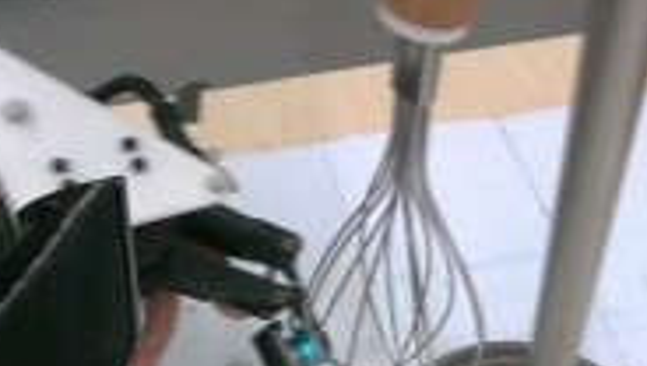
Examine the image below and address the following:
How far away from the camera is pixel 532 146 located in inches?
20.84

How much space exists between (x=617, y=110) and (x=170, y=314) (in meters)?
0.187

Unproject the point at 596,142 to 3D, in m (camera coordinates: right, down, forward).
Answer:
(0.077, -0.011, 0.212)

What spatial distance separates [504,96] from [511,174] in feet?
0.359

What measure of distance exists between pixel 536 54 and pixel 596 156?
0.444 m

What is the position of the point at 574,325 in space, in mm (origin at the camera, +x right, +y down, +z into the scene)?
(92, 52, 274)

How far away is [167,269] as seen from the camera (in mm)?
287

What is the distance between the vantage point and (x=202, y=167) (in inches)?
9.77

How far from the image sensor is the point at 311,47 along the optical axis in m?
1.782

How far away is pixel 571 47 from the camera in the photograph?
0.642 m

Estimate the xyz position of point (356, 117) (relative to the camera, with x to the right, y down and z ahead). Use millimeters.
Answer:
(26, -50, 589)

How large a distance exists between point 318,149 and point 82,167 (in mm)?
315

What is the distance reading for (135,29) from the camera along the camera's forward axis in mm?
1878

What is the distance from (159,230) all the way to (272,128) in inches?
12.20

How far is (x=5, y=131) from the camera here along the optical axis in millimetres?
228

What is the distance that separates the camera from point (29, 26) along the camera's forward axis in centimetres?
191.3

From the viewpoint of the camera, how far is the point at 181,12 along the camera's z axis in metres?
1.918
